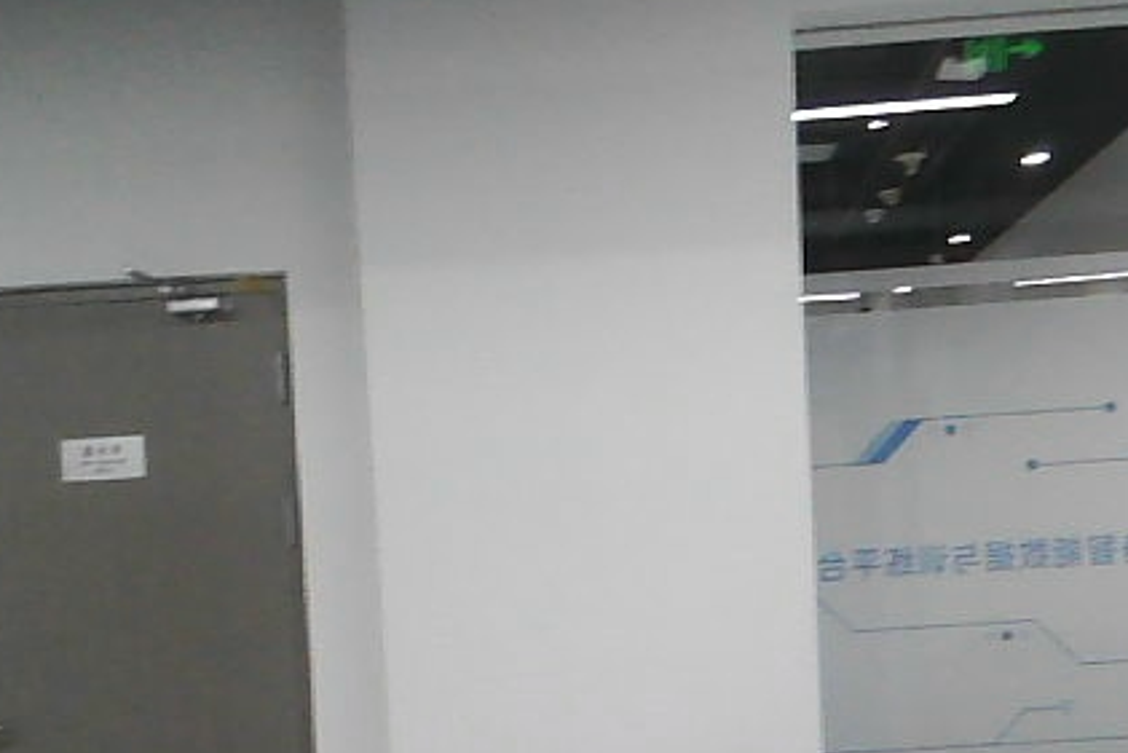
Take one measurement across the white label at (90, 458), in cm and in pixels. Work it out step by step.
True size ≈ 22.5 cm
Edge pixels: (60, 458), (146, 458)
Size in the image = 146 − 60 = 86 px
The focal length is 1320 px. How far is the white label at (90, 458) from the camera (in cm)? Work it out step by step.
Distance = focal length × true size / size in the image = 1320 × 22.5 / 86 = 345.3 cm
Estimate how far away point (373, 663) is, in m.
3.510
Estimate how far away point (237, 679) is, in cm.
351.9
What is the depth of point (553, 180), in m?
3.225
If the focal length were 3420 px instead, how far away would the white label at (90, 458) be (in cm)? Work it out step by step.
Distance = focal length × true size / size in the image = 3420 × 22.5 / 86 = 894.8 cm
